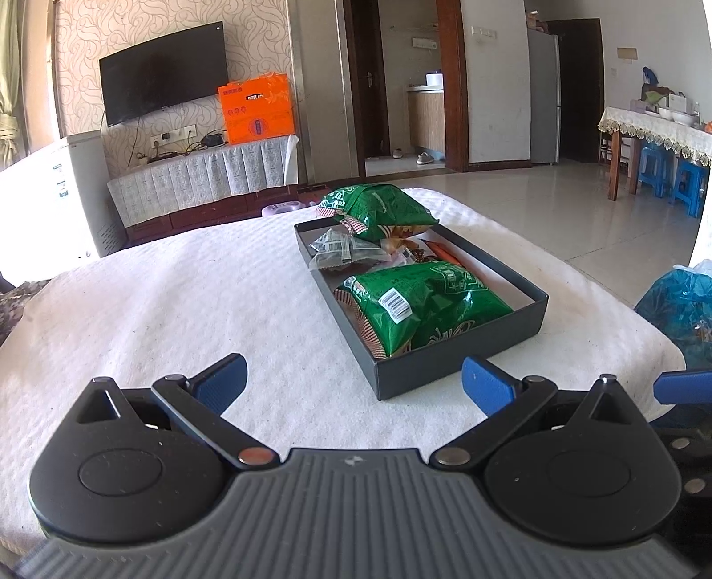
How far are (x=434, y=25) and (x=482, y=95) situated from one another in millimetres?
1611

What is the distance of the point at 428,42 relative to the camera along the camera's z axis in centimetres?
325.2

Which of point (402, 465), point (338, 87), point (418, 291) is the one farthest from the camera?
point (338, 87)

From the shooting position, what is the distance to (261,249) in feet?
1.690

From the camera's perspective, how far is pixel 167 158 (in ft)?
6.561

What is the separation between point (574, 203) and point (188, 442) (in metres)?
2.673

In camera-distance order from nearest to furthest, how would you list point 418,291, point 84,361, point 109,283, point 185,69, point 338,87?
point 418,291 < point 84,361 < point 109,283 < point 185,69 < point 338,87

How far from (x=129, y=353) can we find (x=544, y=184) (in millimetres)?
3025

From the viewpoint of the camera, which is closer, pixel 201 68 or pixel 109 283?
pixel 109 283

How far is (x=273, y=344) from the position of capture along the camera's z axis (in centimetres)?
31.5

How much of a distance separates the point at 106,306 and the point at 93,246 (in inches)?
64.63

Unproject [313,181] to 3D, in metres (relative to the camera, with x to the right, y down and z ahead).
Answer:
(-0.320, -0.737, 2.434)

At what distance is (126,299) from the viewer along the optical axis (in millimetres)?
415

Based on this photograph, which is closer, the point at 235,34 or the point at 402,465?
the point at 402,465

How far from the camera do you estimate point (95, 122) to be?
165.6 centimetres

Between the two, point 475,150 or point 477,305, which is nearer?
point 477,305

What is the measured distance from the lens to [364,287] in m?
0.301

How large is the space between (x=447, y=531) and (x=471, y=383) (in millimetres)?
103

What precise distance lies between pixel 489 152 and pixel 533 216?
50.81 inches

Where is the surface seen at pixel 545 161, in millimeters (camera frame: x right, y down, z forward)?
(2132, -1318, 3129)

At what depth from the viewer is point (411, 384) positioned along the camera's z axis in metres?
0.240

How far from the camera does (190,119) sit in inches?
76.64

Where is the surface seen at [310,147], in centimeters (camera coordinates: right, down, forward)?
(-33.4, -96.8, 230.1)
